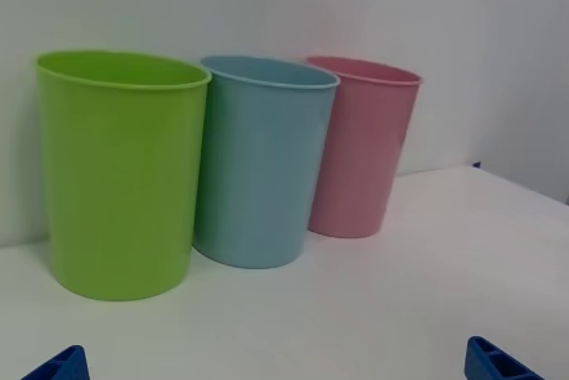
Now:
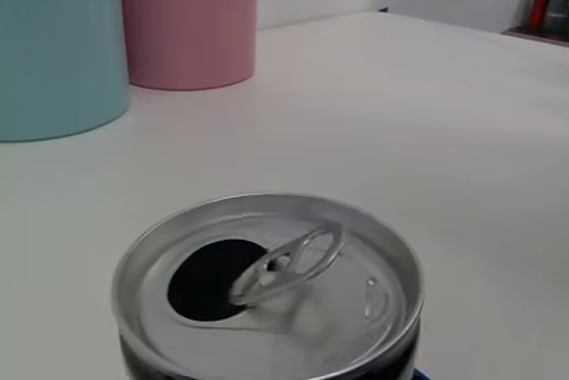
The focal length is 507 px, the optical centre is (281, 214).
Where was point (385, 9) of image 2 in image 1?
[478, 164]
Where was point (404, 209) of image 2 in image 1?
hidden
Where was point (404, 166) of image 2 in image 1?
[487, 327]
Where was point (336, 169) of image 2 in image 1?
[443, 322]
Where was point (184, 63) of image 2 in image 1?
[342, 220]
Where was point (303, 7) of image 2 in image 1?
[416, 162]
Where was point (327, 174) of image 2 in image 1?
[437, 325]
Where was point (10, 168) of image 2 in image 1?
[247, 288]
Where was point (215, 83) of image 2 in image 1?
[358, 234]
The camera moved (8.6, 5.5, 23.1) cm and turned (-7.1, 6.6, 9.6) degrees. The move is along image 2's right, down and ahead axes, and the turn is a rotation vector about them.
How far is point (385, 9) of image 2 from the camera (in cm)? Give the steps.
Match in image 1: (478, 164)
Lens distortion: small
Corrected for the turn = (478, 164) rotated by (7.1, -6.6, -9.6) degrees = (401, 75)
Disparity in y = 75 − 9 = 66 px
Pixels from centre = 75 − 214 = -139 px
Depth = (focal length × move down − pixels from centre × move ahead) ÷ disparity = (507 × 5.5 − (-139) × 23.1) ÷ 66 = (2788.5 − (-3210.9)) ÷ 66 = 5999.4 ÷ 66 = 90.9 cm
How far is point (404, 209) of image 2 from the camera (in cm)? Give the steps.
Match in image 1: hidden, so can't triangulate
Depth by eye ≈ 30.9 cm
